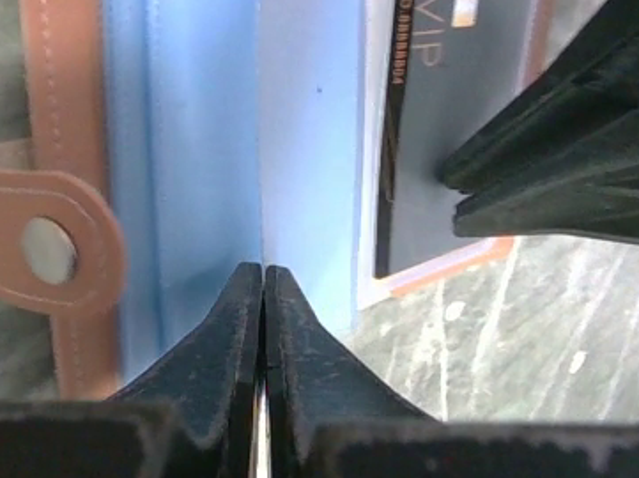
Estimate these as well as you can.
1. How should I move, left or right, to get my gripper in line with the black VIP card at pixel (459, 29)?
right
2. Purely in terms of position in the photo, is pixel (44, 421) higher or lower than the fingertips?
lower
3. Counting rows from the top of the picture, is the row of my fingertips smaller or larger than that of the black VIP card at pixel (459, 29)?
larger
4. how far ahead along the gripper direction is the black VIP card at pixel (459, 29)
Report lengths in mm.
73
